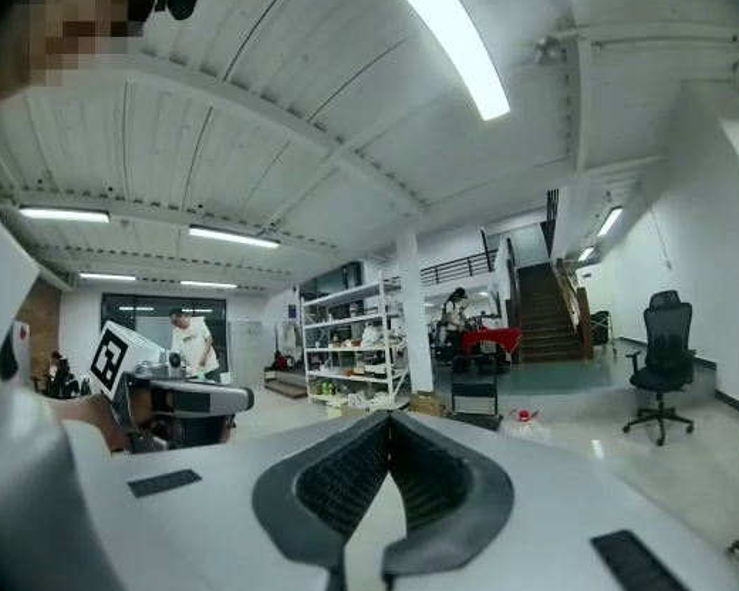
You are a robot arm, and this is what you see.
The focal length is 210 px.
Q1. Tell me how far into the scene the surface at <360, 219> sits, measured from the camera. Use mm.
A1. 3209 millimetres

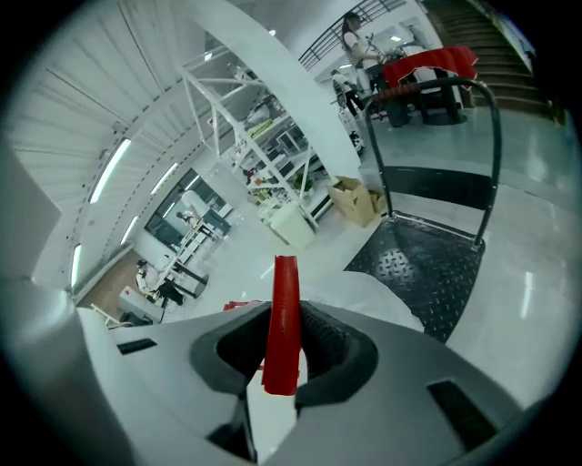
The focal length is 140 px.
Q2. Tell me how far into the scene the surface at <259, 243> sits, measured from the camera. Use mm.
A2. 2091 millimetres

